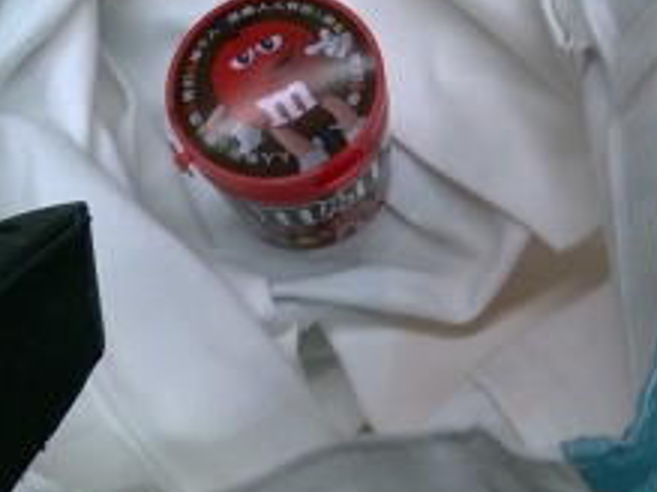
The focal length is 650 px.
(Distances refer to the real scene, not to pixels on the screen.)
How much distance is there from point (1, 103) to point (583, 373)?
0.20m

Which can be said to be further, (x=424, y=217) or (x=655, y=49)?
(x=424, y=217)

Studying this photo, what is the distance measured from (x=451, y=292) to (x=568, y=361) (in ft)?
0.19

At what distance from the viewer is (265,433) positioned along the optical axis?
0.17 m

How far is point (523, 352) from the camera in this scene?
18.2 cm

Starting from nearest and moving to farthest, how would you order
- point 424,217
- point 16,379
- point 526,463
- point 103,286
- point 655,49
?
point 16,379
point 526,463
point 655,49
point 103,286
point 424,217

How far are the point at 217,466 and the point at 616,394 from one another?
0.10 meters

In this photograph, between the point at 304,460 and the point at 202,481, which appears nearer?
the point at 304,460

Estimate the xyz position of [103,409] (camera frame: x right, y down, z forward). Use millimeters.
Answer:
(-59, 43, 177)

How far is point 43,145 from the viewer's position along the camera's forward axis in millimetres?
217

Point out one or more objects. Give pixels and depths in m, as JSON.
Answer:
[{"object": "red candy jar", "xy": [280, 115], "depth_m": 0.182}, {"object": "white tote bag", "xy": [439, 316], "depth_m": 0.216}]

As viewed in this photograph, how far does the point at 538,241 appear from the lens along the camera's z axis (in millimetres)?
235

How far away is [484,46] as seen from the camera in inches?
10.26

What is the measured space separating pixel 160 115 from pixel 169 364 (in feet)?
0.43

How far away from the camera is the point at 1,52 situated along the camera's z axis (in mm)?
223

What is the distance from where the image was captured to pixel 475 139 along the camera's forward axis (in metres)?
0.24

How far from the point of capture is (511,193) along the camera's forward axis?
0.729ft

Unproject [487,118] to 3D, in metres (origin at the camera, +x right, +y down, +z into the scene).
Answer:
(0.062, -0.049, 0.248)
